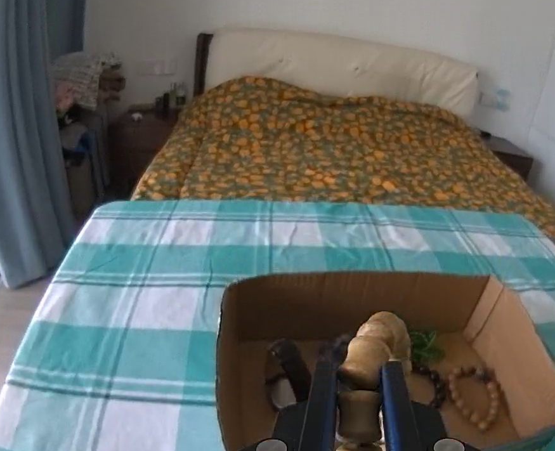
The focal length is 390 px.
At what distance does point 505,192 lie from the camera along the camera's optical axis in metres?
1.558

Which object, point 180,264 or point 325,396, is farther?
point 180,264

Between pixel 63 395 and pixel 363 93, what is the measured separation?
7.087ft

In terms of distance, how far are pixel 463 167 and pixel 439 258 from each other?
141.3 cm

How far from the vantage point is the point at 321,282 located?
1.224 feet

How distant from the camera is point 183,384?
0.360m

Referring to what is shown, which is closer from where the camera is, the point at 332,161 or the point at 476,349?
the point at 476,349

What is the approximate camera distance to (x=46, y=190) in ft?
5.146

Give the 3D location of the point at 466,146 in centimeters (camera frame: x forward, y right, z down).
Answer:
(197.7, 102.8, -46.5)

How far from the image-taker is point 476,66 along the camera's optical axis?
88.21 inches

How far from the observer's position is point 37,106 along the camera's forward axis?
1.438 m

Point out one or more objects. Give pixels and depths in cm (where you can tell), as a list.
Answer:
- cardboard box (505, 341): 35.3 cm
- wooden bead bracelet (361, 424)

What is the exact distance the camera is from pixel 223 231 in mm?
609

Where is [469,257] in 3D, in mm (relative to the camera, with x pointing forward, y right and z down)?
(575, 307, 48)

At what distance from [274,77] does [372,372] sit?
219.6 centimetres

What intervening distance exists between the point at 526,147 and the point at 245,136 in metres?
2.105

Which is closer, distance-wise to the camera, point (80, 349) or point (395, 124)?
point (80, 349)

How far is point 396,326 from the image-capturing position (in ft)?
0.450
